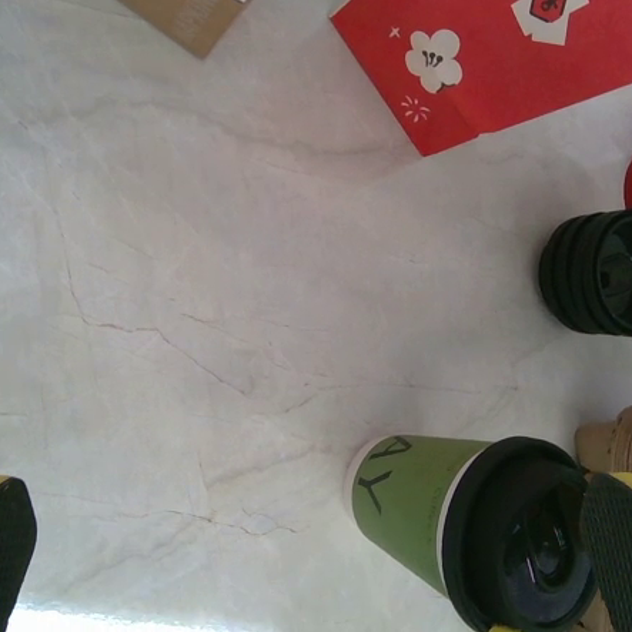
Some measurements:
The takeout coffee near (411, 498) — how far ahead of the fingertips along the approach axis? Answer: The takeout coffee near (411, 498) is 125 mm ahead.
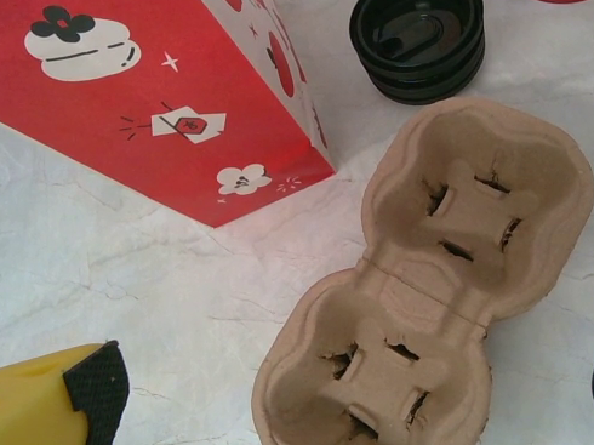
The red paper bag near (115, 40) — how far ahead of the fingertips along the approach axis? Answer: The red paper bag near (115, 40) is 128 mm ahead.
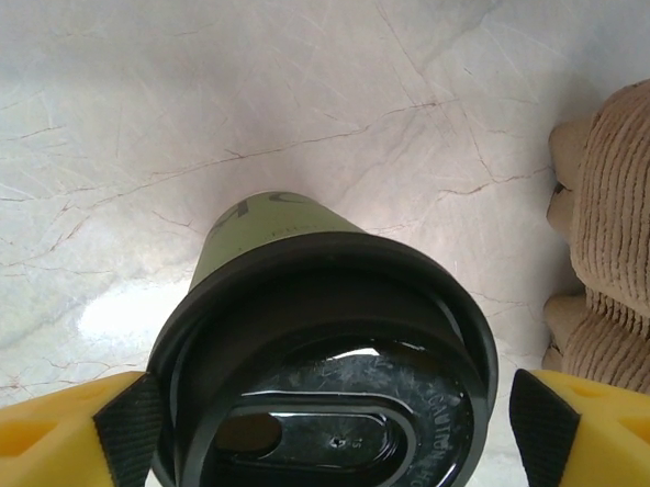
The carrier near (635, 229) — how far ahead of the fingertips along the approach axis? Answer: The carrier near (635, 229) is 84 mm ahead.
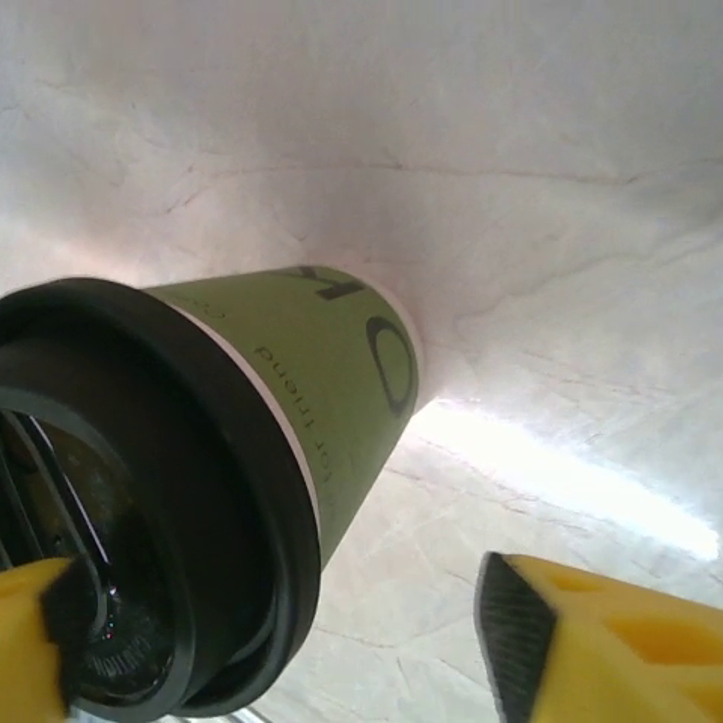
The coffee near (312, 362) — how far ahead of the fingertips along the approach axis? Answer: The coffee near (312, 362) is 35 mm ahead.
